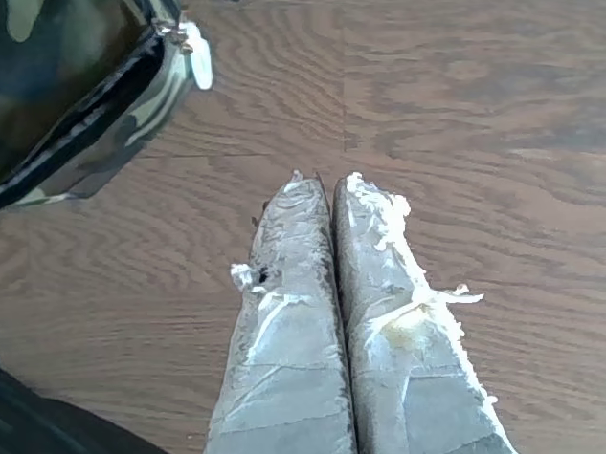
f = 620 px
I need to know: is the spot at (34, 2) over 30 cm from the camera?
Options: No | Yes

Yes

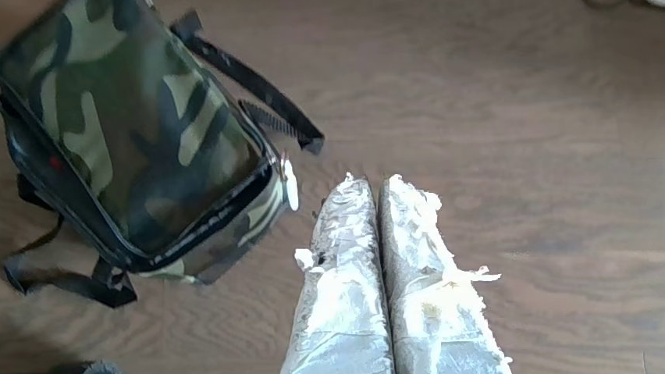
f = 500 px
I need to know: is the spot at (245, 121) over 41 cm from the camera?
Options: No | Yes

Yes

